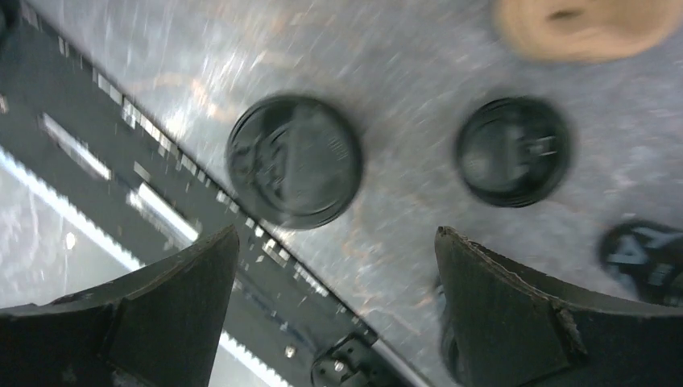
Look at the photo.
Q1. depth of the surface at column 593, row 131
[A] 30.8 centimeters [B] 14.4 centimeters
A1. [A]

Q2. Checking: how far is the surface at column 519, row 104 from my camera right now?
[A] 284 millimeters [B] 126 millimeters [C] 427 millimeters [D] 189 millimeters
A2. [A]

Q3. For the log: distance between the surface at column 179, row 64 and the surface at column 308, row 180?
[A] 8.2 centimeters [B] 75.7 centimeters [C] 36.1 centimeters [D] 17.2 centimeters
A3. [D]

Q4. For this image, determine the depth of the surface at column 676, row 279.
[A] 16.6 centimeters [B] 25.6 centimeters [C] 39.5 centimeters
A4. [B]

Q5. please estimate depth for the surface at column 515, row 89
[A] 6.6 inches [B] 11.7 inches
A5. [B]

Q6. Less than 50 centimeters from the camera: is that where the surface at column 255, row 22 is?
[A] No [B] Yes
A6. [B]

